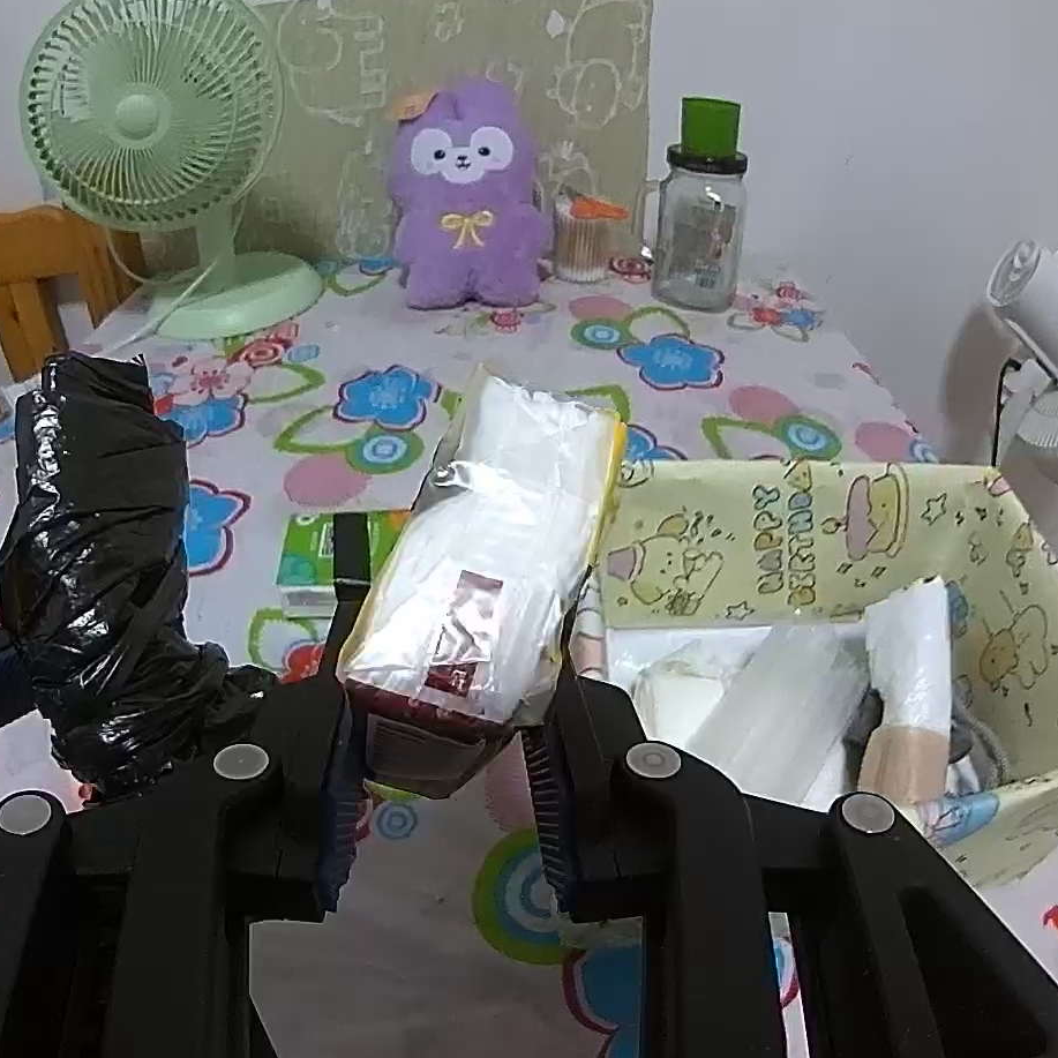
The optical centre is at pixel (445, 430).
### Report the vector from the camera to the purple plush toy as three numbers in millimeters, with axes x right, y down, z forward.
[18, -249, 590]

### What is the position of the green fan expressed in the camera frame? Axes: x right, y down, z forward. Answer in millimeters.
[-213, -255, 440]

